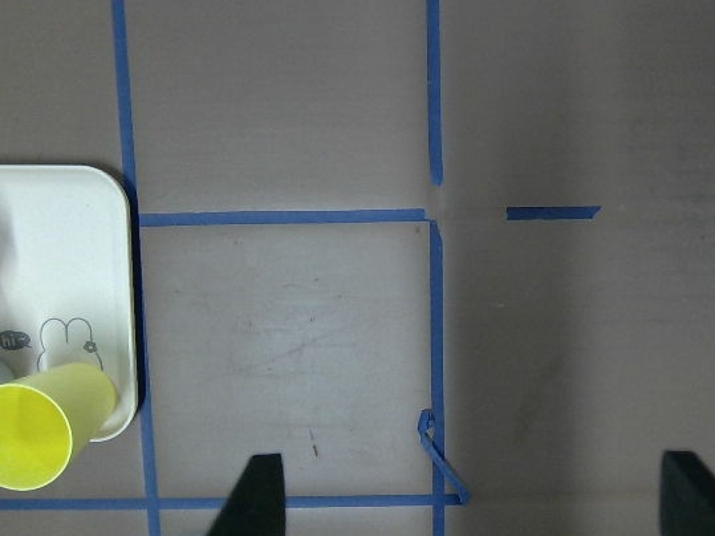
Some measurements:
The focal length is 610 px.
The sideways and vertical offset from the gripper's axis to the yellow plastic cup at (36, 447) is 30.7 centimetres left and 13.1 centimetres down.
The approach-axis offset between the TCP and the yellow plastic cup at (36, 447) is 28.8 centimetres.
